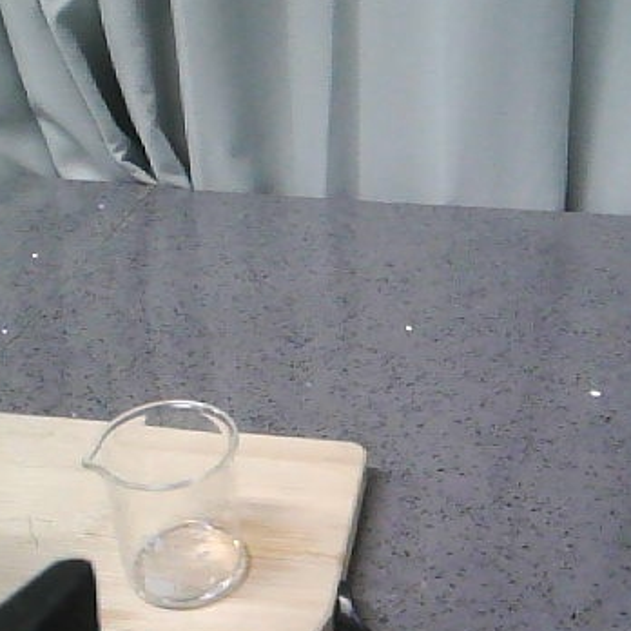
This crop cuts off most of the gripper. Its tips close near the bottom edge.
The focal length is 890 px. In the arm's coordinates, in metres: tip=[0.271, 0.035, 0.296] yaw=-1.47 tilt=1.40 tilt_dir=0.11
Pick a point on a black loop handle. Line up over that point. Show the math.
Black loop handle: pixel (347, 621)
Where the gripper would land: below the picture
Offset right in the picture ≈ -0.020 m
Offset up in the picture ≈ 0.153 m
Picture right, in the arm's axes = (cos(yaw), sin(yaw)) = (cos(-1.47), sin(-1.47)) = (0.101, -0.995)
Picture up, in the arm's axes = (-sin(yaw), cos(yaw)) = (0.995, 0.101)
Move = offset right * picture right + offset up * picture up = -0.020 * (0.101, -0.995) + 0.153 * (0.995, 0.101) = (0.150, 0.035) m
New position = tip + move = (0.271, 0.035) + (0.150, 0.035) = (0.421, 0.070) m
Length of the move = sqrt(0.150^2 + 0.035^2) = 0.154 m
Lined up before the move (within 0.02 m)? 0.154 >= 0.02, so no
